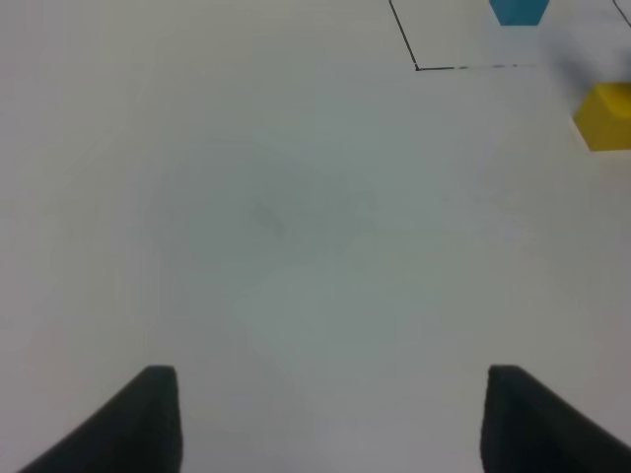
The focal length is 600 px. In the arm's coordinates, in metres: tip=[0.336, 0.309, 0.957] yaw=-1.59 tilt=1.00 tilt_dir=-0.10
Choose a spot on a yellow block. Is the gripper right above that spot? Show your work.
Yellow block: pixel (603, 117)
Spot straight below the gripper: below the image
Gap right in the image ≈ 0.244 m
Gap up in the image ≈ 0.294 m
Image right, in the arm's axes = (cos(yaw), sin(yaw)) = (cos(-1.59), sin(-1.59)) = (-0.019, -1.000)
Image up, in the arm's axes = (-sin(yaw), cos(yaw)) = (1.000, -0.019)
Move = gap right · image right + gap up · image up = 0.244 · (-0.019, -1.000) + 0.294 · (1.000, -0.019) = (0.289, -0.250) m
New position = tip + move = (0.336, 0.309) + (0.289, -0.250) = (0.625, 0.059) m
Distance to move = √(0.289² + (-0.250)²) = 0.382 m
Lined up (within 0.02 m)? 0.382 ≥ 0.02, so no
